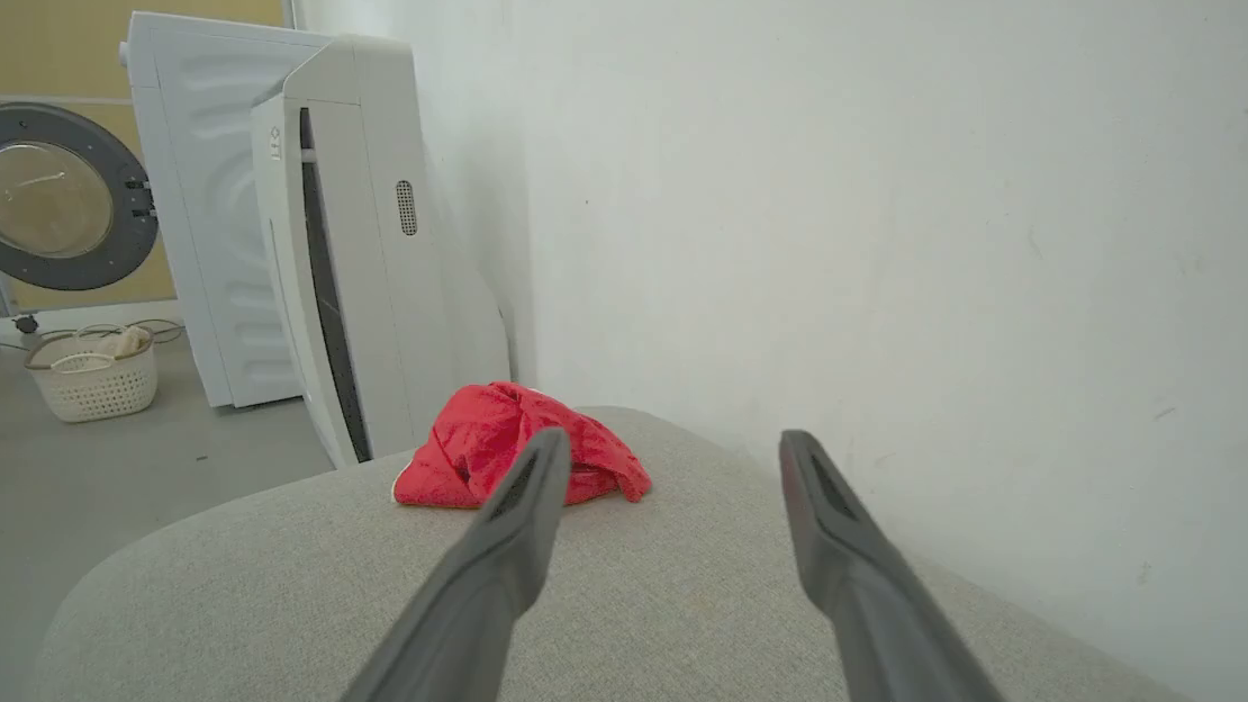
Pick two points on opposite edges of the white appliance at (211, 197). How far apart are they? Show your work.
Actual size ~ 80.7 cm
Endpoints: (198, 369), (226, 22)
Size in the image = sqrt((226 - 198)**2 + (369 - 22)**2) = 348 px
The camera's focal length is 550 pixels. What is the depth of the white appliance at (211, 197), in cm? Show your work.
Depth = focal length * actual size / size in the image = 550 * 80.7 / 348 = 127.5 cm
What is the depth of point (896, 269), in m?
0.520
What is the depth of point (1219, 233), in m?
0.344
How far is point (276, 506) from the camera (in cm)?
43.8
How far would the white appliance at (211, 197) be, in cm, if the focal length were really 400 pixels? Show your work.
Depth = focal length * actual size / size in the image = 400 * 80.7 / 348 = 92.8 cm
